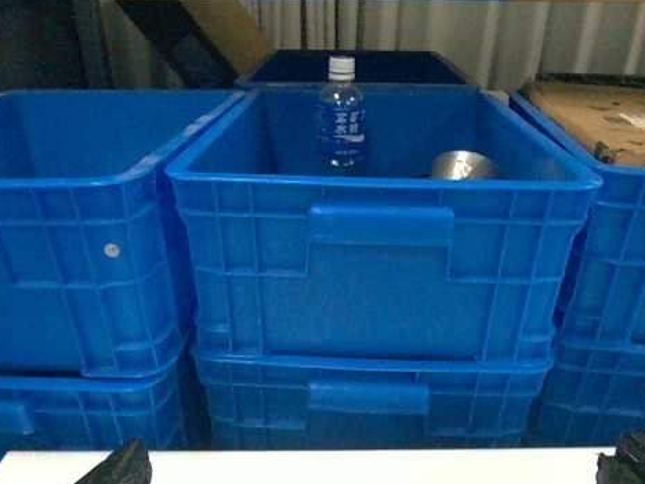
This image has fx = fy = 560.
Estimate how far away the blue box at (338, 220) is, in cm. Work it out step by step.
Physical size: about 29.1 cm
Edges: (181, 216), (580, 227)
Apparent size = sqrt((580 - 181)^2 + (227 - 216)^2) = 399 px
Distance = focal length * physical size / apparent size = 560 * 29.1 / 399 = 40.8 cm
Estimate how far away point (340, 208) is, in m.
0.39
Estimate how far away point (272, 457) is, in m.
0.44
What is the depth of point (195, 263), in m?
0.43
